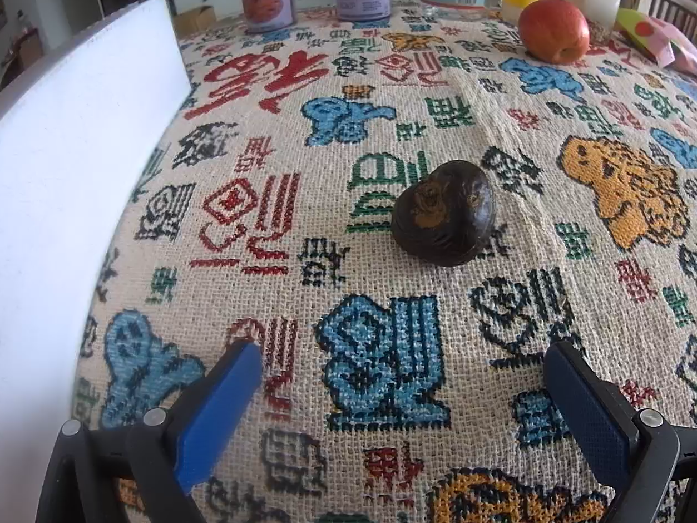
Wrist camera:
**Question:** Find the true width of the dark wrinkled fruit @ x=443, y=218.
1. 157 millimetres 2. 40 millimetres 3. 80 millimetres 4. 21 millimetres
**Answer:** 2

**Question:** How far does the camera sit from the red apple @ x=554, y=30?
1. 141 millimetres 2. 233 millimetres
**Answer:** 2

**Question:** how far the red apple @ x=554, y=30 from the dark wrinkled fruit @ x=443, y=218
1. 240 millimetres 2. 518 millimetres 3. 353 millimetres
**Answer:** 1

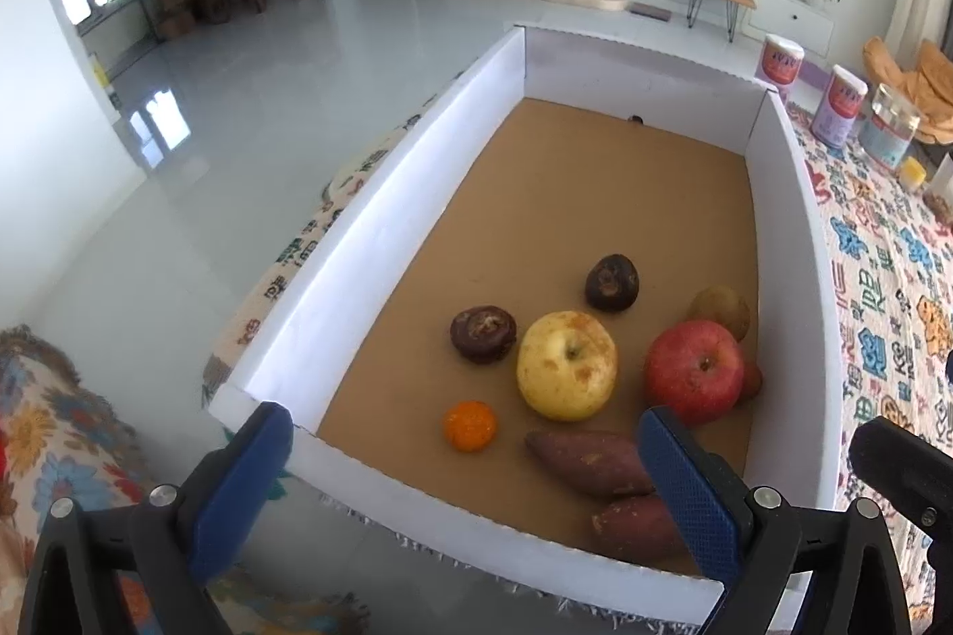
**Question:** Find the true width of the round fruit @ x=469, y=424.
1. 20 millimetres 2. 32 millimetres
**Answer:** 2

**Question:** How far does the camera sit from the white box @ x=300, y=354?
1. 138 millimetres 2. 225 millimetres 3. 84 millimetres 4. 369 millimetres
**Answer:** 2

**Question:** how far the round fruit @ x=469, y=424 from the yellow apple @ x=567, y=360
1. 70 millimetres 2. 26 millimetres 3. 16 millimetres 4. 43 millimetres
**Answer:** 1

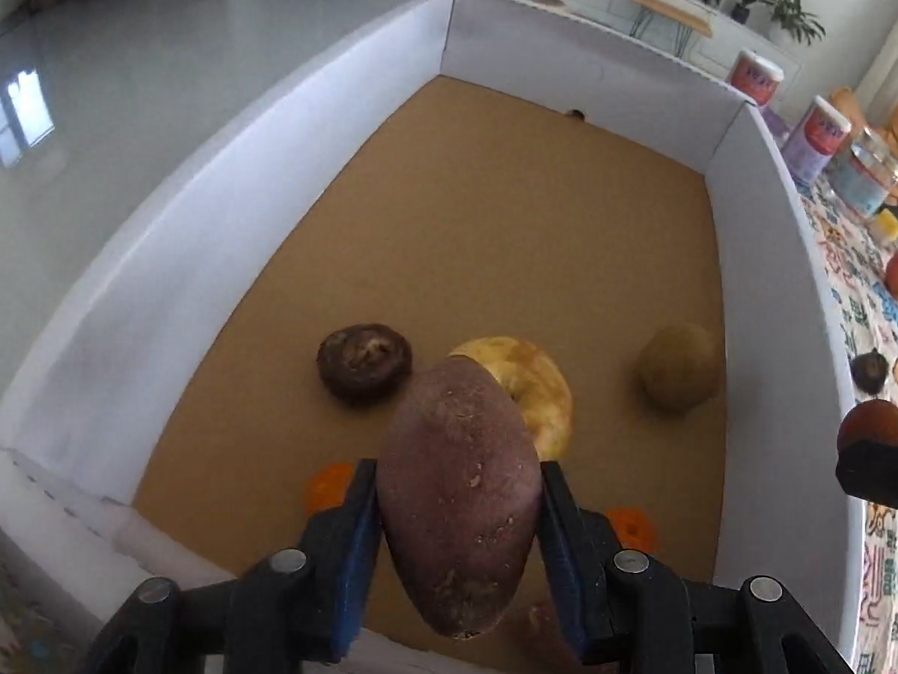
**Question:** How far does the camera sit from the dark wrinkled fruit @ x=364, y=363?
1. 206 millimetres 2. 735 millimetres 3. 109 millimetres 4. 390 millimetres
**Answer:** 1

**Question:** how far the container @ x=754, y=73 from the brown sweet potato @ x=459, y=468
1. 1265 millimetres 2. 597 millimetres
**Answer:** 2

